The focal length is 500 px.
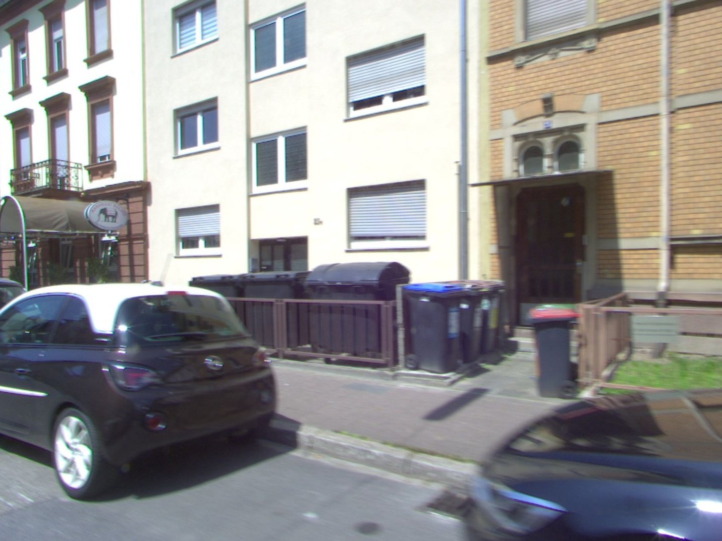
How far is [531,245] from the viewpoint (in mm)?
8696

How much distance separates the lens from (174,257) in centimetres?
1441

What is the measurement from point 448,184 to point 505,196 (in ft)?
4.07

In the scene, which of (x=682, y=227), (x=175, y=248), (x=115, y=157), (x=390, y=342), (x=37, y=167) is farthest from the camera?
(x=37, y=167)

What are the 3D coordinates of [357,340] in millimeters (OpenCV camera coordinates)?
(-47, 948, 7000)

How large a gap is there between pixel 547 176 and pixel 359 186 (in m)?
4.31

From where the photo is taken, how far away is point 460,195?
9.22 metres

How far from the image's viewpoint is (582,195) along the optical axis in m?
8.16

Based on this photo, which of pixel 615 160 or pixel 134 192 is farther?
pixel 134 192

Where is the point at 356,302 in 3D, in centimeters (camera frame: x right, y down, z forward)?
(-5, 43, 678)

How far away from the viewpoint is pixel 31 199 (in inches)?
560

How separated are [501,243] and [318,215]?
4.45 metres

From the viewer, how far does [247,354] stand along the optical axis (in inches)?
166

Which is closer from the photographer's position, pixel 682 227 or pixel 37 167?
pixel 682 227

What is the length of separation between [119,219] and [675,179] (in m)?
14.2

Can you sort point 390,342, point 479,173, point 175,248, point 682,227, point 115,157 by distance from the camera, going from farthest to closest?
point 115,157 > point 175,248 > point 479,173 > point 682,227 > point 390,342

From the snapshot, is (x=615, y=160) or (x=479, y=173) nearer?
(x=615, y=160)

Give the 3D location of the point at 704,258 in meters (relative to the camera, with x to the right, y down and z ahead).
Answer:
(4.95, -0.16, 6.95)

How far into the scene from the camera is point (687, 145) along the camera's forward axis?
707 centimetres

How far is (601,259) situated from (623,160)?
4.97 feet

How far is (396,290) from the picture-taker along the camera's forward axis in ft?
23.3

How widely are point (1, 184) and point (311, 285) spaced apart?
764 inches

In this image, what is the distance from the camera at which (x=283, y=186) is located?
479 inches
